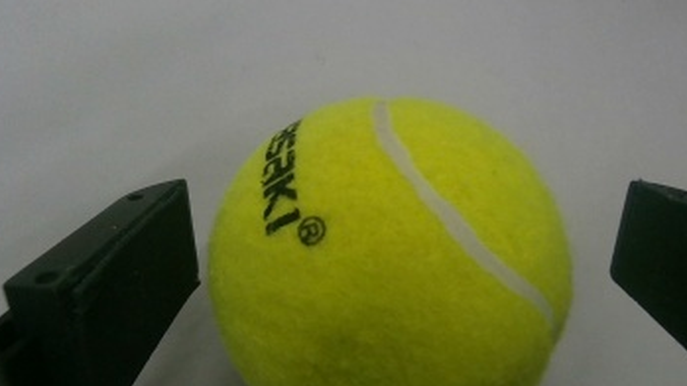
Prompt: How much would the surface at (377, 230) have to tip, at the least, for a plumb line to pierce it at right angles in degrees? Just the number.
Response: 14

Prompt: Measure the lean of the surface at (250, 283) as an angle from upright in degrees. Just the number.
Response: 41

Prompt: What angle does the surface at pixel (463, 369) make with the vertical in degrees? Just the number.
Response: 60

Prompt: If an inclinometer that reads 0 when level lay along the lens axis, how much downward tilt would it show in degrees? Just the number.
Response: 67

